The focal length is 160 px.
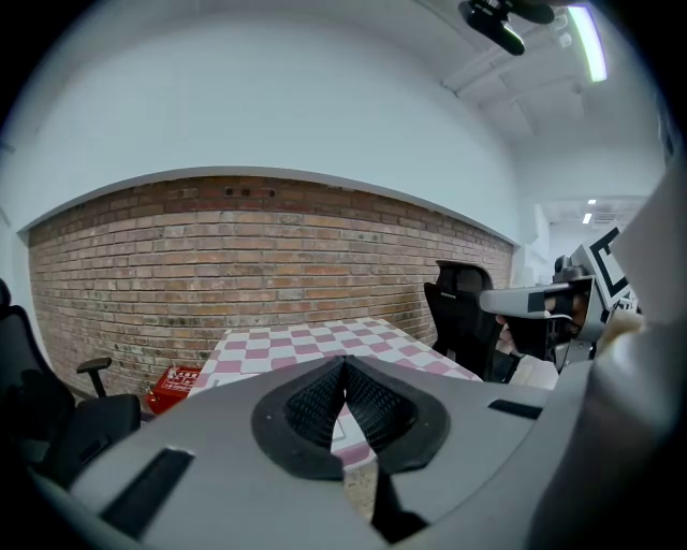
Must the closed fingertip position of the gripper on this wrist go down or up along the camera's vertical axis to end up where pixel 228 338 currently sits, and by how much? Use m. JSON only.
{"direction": "down", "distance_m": 0.202}

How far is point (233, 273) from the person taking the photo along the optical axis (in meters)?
0.63

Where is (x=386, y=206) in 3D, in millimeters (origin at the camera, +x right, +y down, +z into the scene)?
(249, -395, 862)

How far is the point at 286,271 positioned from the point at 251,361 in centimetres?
40.0

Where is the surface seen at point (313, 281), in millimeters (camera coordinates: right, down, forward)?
(-139, 28, 765)

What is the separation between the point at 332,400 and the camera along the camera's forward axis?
0.08 meters

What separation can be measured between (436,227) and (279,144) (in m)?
1.06

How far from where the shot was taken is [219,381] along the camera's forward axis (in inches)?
13.07

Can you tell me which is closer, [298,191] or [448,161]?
[298,191]

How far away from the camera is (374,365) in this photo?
9.2 centimetres

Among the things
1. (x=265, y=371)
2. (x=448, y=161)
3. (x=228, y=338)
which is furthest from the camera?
(x=448, y=161)

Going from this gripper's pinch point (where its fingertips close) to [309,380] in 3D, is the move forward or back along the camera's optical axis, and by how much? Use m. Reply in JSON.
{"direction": "back", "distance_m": 0.039}

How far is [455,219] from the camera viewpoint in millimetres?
1107

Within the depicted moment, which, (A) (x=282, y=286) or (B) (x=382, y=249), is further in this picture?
(B) (x=382, y=249)

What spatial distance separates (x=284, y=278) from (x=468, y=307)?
858 mm

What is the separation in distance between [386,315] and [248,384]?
95.2cm

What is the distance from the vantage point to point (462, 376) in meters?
0.38

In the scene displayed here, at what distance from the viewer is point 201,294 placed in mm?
583

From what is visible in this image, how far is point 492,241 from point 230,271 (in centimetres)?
232.2

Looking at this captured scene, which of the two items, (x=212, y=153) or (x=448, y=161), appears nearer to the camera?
(x=212, y=153)

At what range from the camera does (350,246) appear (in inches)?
31.95

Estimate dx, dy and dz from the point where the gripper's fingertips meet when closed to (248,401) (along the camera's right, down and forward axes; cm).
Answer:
(-4.5, -0.4, -6.1)

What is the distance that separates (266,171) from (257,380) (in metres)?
0.71

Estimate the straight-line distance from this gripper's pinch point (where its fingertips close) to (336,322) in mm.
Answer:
726

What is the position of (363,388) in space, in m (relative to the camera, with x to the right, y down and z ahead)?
(0.011, 0.063, 0.080)

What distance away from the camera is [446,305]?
29.86 inches

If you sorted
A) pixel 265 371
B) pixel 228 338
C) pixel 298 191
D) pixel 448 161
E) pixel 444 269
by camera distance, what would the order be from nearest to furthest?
1. pixel 265 371
2. pixel 228 338
3. pixel 298 191
4. pixel 444 269
5. pixel 448 161
